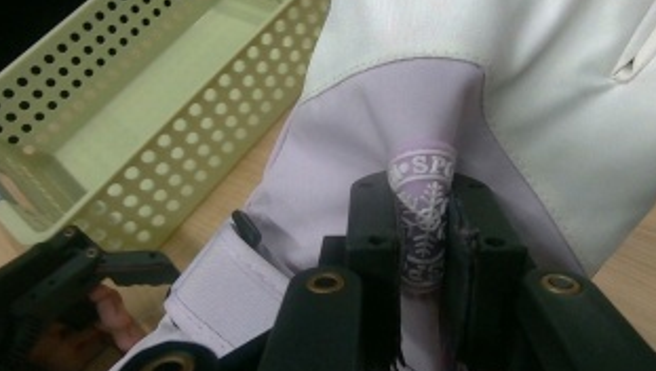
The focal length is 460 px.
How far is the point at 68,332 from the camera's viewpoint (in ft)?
0.900

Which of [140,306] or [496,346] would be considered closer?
[496,346]

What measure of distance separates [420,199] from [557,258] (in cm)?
4.3

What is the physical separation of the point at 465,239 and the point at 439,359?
2.9 centimetres

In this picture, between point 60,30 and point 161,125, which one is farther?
point 60,30

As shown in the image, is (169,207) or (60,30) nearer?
(169,207)

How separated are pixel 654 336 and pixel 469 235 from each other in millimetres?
216

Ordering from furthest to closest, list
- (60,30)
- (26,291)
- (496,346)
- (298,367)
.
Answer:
(60,30)
(26,291)
(496,346)
(298,367)

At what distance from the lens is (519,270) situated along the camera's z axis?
0.072 metres

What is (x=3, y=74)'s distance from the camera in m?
0.416

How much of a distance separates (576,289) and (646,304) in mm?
215

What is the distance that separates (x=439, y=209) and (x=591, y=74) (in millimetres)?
43

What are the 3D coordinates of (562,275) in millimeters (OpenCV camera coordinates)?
(38, 15, 71)

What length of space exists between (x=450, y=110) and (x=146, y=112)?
1.375ft

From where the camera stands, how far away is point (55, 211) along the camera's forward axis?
379 millimetres

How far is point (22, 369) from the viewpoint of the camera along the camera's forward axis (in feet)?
0.811

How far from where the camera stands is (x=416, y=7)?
87mm

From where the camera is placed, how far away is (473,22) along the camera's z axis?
83 mm

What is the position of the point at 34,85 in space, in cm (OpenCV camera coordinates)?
(-26.0, -8.9, 43.4)

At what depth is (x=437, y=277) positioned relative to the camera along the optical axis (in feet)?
0.298

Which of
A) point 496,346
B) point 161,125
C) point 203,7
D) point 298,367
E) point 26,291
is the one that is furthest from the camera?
point 203,7

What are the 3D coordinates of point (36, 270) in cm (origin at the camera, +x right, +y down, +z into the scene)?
(-15.4, 4.6, 25.7)

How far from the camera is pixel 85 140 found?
45.9 cm
